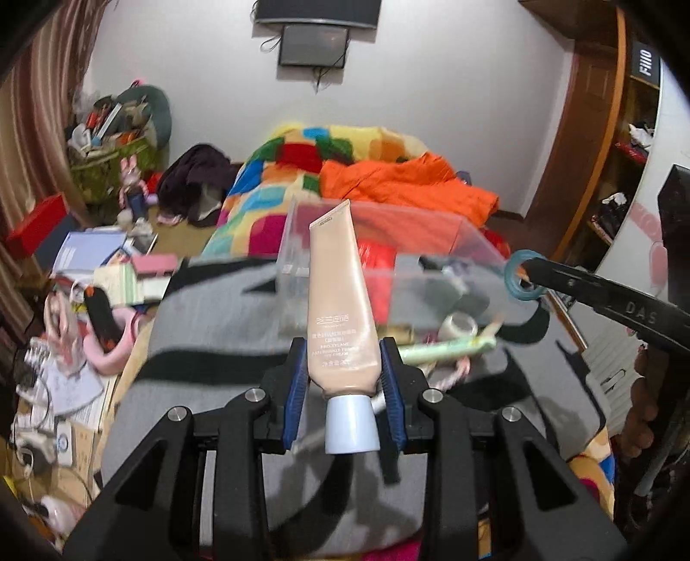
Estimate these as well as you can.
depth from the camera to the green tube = 0.233 m
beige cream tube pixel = (338,302)
